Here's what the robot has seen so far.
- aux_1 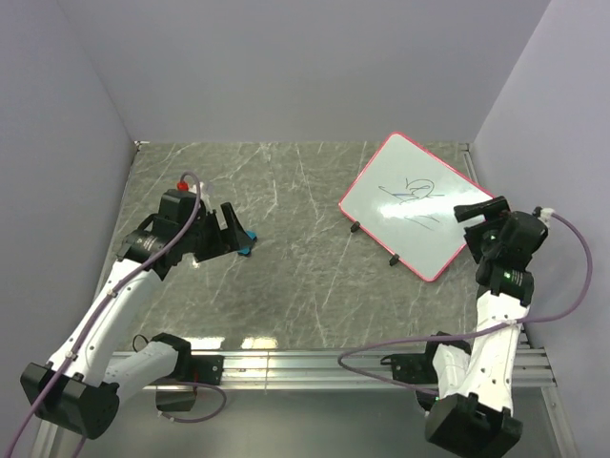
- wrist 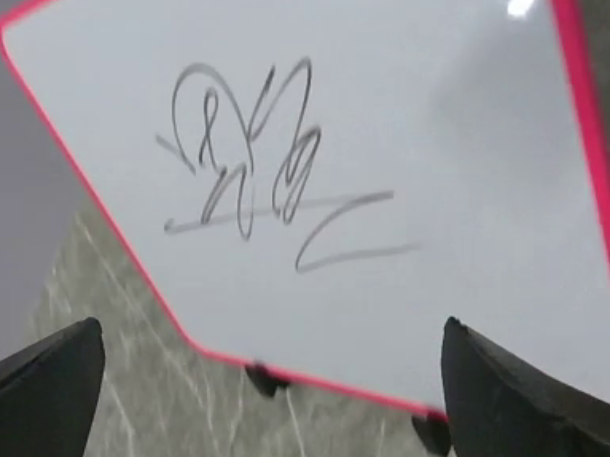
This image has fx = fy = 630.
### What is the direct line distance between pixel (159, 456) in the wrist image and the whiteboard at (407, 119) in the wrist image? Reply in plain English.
47.5 cm or so.

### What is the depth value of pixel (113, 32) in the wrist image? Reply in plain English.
Roughly 31.6 cm from the viewpoint.

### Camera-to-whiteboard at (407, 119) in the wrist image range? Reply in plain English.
About 23.9 cm.

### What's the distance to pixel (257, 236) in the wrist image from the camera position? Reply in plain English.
Pixel (257, 236) in the wrist image sits about 34.9 cm away.

